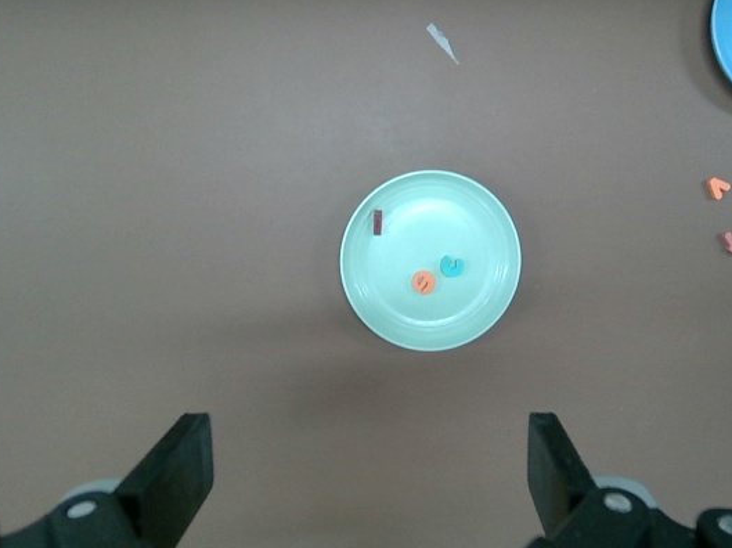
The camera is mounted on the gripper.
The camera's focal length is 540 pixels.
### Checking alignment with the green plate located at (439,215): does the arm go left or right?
right

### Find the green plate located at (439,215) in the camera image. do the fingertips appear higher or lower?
lower

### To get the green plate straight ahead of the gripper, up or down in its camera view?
up

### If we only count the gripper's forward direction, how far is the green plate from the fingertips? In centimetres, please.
roughly 44.0 centimetres

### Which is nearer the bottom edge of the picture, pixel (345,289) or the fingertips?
the fingertips

